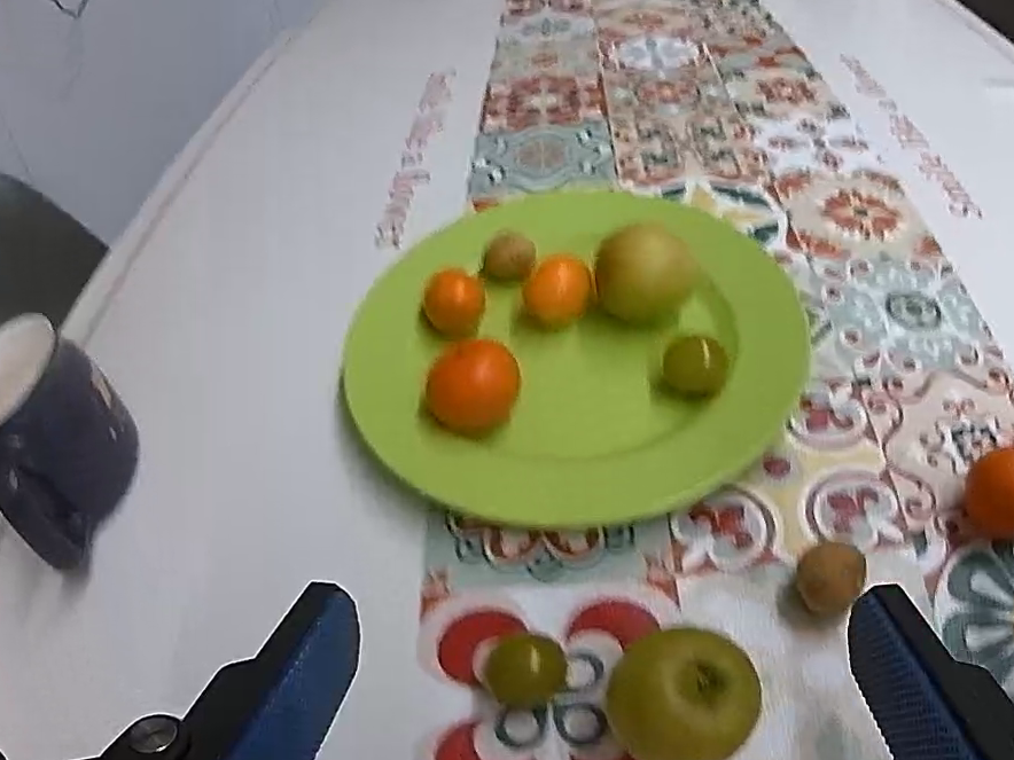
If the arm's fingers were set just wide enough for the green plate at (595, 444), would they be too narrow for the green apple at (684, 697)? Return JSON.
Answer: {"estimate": "no"}
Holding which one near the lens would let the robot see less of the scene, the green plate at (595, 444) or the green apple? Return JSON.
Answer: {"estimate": "the green plate"}
